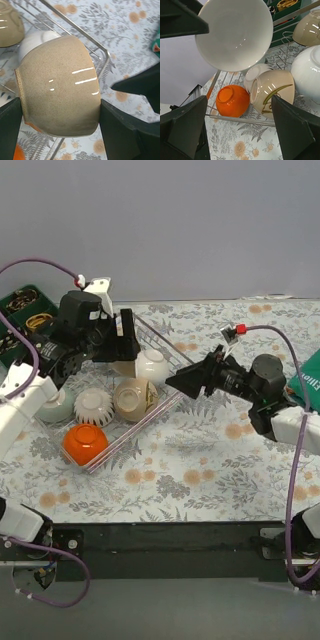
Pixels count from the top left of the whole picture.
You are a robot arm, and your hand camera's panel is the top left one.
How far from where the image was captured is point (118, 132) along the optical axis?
0.312 feet

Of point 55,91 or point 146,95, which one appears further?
point 146,95

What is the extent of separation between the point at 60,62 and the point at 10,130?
0.068m

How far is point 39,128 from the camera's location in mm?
136

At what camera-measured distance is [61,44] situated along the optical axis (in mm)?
148

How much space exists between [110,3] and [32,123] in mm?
492

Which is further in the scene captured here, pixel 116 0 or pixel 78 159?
pixel 116 0

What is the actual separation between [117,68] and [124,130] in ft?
1.409

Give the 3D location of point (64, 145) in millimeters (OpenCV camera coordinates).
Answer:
(-43, 179, 414)

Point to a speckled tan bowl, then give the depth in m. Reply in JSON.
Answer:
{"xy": [58, 85], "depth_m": 0.127}

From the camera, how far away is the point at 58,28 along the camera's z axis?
17.10 inches

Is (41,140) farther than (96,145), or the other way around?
(96,145)

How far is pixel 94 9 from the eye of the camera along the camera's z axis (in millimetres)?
484

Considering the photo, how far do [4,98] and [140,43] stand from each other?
464 mm

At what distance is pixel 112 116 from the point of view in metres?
0.106

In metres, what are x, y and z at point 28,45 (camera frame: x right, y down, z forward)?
(-0.102, -0.068, 0.296)

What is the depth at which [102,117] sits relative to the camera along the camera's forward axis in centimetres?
13.3

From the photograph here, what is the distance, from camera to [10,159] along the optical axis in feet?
0.353
